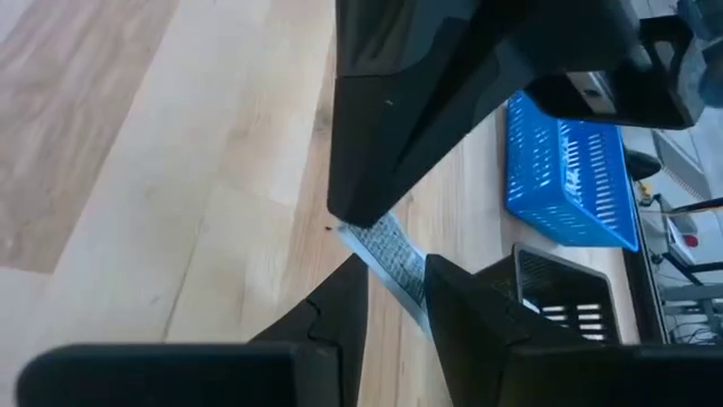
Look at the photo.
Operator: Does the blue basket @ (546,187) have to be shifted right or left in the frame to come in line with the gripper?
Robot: left
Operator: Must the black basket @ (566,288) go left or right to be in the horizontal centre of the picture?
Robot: left
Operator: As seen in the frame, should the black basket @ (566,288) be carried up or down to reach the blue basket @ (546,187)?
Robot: up
